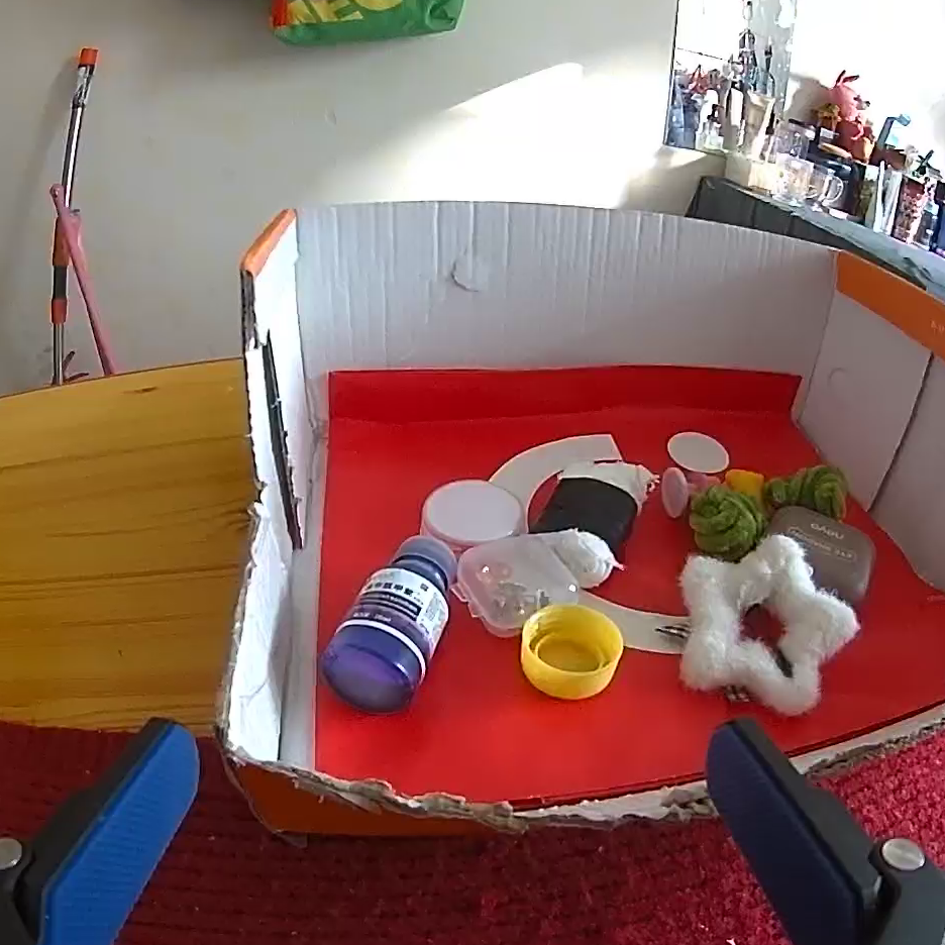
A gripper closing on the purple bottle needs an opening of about 0.026m.
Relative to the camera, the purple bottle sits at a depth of 0.160m.
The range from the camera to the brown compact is 0.205m.
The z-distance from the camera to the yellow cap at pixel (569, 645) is 0.192m.
